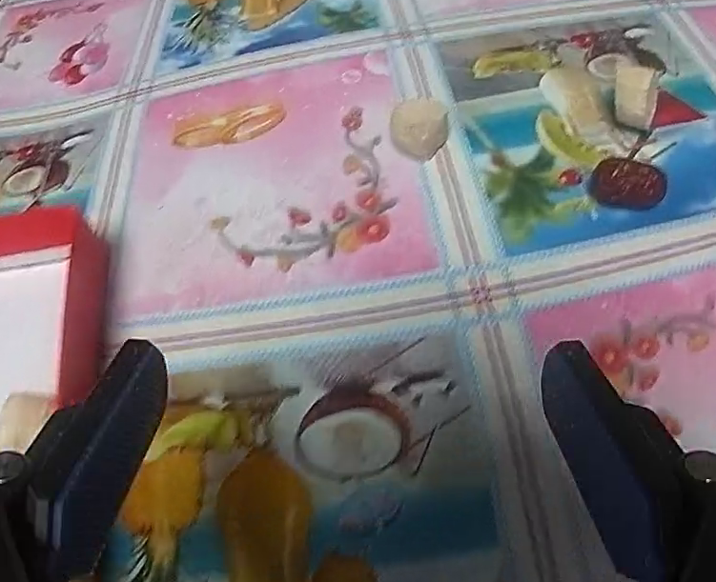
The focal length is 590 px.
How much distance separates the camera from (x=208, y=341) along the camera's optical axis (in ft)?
0.642

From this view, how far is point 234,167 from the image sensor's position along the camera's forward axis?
0.238 m

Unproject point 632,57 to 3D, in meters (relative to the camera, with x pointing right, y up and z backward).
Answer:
(0.130, 0.105, -0.238)

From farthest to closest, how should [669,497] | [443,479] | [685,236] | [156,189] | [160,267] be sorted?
[156,189], [160,267], [685,236], [443,479], [669,497]

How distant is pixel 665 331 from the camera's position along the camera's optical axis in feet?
0.562

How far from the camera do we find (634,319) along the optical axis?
176 mm

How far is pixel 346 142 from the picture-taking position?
0.772 ft

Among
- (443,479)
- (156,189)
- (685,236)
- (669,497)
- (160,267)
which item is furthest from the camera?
(156,189)

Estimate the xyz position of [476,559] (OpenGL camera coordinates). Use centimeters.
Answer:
(3.1, -7.4, -14.7)

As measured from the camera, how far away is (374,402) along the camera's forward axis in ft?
0.579

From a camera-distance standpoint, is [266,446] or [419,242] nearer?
[266,446]

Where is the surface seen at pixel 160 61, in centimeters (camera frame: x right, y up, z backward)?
(-10.9, 12.2, -29.0)

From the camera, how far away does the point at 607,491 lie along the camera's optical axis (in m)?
0.085

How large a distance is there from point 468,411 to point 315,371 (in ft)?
0.161

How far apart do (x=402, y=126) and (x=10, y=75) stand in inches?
10.15

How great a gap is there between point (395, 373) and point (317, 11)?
0.691ft

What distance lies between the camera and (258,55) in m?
0.276

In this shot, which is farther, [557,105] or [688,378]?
[557,105]

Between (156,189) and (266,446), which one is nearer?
(266,446)

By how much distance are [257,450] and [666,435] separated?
12.1cm

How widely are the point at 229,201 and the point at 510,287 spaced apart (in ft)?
0.373

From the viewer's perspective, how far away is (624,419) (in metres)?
0.090
